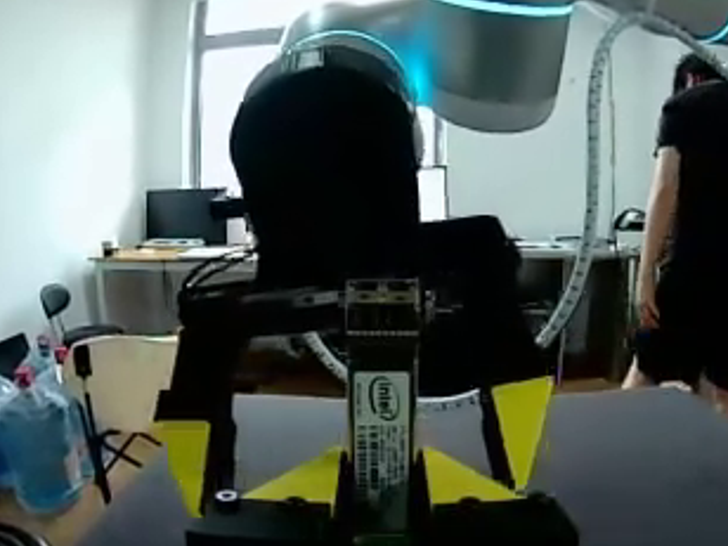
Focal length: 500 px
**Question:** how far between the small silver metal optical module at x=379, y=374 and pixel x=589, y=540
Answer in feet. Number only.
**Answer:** 1.2

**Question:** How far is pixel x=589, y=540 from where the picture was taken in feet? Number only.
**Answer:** 1.1

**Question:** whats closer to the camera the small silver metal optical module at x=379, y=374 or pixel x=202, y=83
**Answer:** small silver metal optical module at x=379, y=374

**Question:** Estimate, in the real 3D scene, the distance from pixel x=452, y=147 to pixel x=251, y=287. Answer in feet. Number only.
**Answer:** 9.5

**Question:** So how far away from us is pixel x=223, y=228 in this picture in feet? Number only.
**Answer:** 10.2

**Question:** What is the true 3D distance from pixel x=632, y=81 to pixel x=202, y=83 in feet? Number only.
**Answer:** 9.5

